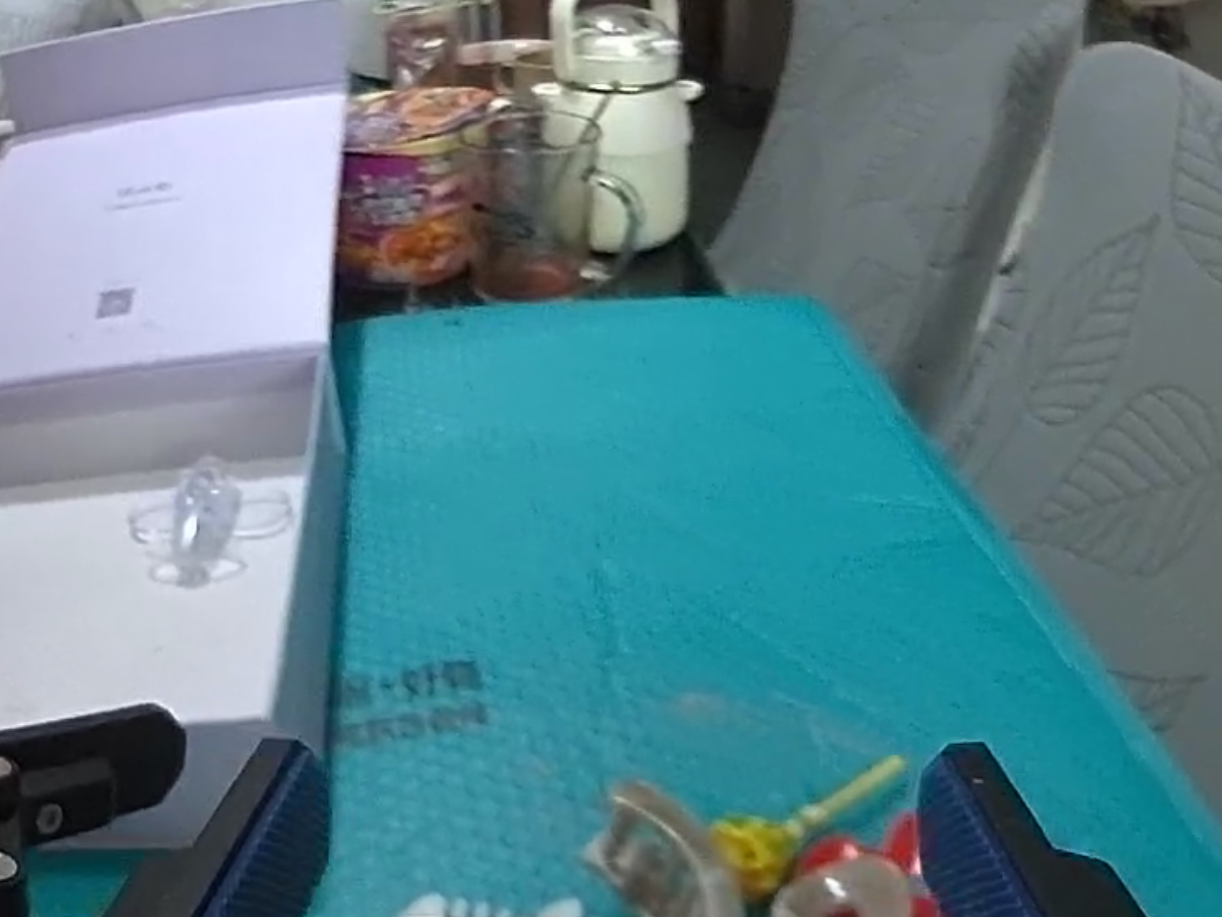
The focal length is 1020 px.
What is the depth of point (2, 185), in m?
0.505
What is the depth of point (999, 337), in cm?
57.3
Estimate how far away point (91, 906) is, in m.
0.272
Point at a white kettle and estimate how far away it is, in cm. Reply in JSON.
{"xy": [623, 81], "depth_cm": 61.3}
